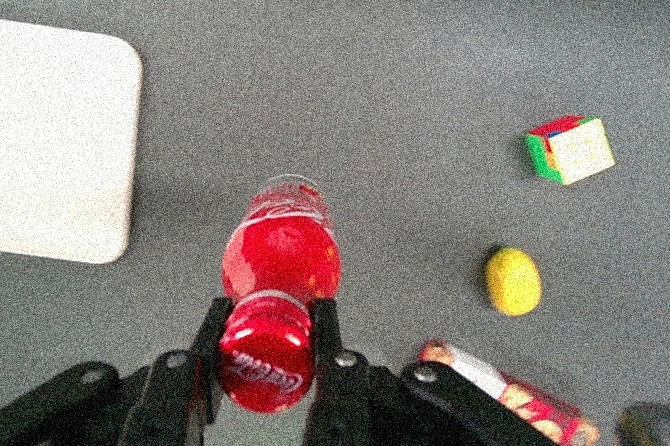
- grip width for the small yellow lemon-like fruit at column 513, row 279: 2.3 inches
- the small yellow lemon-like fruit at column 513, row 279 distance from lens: 19.6 inches
